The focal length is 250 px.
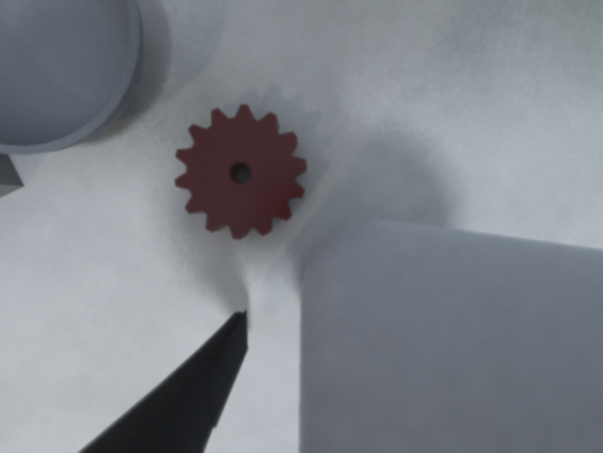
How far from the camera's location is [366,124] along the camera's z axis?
0.357 feet

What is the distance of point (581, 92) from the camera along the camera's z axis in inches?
4.24

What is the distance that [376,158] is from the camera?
0.360 ft

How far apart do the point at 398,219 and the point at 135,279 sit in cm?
12.1

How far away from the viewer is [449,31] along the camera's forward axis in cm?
10.6

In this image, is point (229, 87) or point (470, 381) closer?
point (470, 381)

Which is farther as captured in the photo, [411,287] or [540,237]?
[540,237]

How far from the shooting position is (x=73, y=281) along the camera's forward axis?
0.114 m

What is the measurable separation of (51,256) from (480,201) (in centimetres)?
19.2

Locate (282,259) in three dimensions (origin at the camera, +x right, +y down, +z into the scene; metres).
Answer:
(-0.009, 0.015, 0.113)

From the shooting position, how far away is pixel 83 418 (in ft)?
0.389

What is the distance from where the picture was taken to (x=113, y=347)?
0.116 meters

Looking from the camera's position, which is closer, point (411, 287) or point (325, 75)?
point (411, 287)

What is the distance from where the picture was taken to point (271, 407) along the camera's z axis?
0.118 meters

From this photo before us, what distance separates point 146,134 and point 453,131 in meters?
0.132

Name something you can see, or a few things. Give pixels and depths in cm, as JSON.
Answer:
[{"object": "mug", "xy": [449, 343], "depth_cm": 2.3}, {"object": "gear", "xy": [224, 164], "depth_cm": 9.8}]

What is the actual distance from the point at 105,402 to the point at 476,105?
0.214 metres

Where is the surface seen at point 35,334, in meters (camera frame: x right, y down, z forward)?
(-0.122, 0.049, 0.116)
